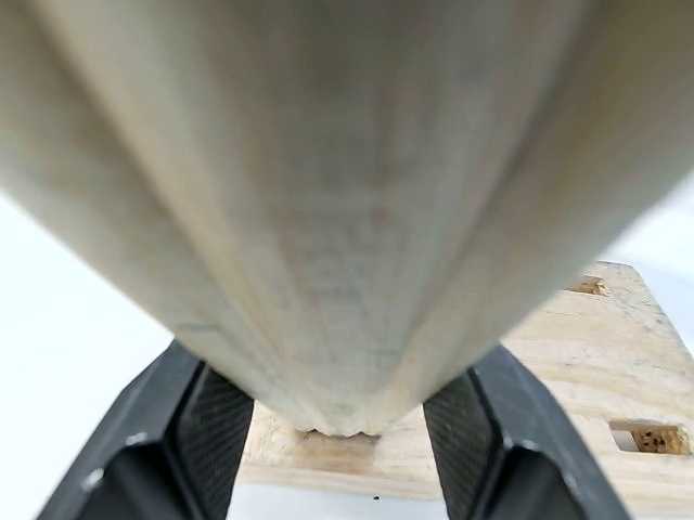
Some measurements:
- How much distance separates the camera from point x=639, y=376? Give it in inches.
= 4.7
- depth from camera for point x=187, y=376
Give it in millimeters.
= 61
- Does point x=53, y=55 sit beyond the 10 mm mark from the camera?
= yep
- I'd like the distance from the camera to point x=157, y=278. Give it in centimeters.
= 4.3
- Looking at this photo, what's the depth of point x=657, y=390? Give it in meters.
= 0.116
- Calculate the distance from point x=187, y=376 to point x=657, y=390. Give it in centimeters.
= 15.3
